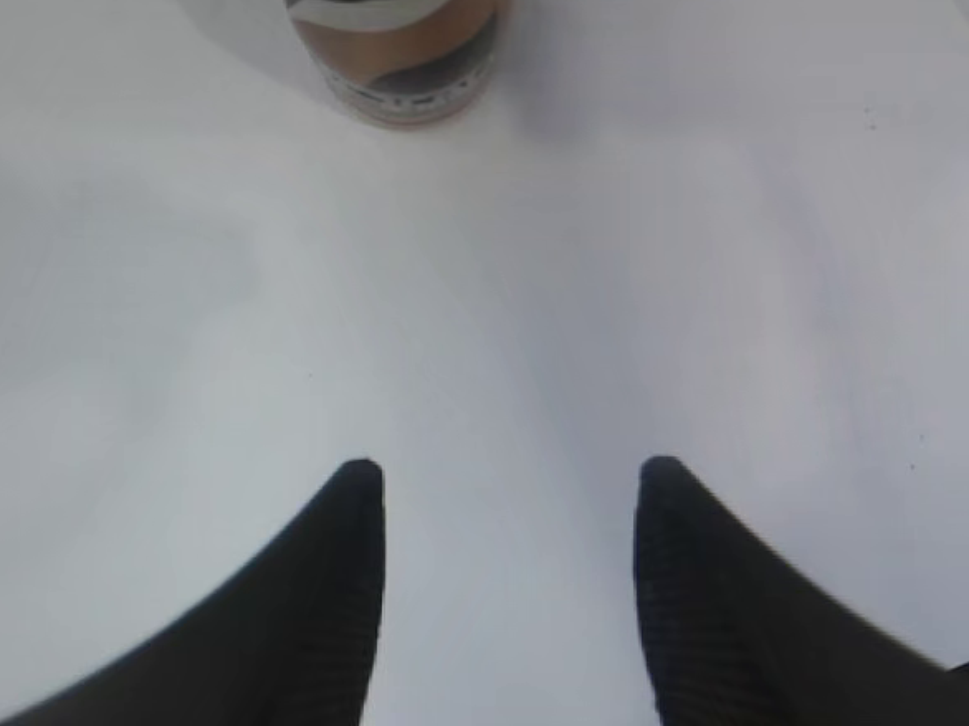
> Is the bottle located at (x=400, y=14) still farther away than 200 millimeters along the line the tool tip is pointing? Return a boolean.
False
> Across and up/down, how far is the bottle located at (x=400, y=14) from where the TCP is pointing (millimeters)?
Left by 24 millimeters; up by 67 millimeters.
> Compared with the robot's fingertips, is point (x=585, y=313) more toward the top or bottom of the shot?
Top.
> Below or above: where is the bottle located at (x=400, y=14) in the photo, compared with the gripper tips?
Above.
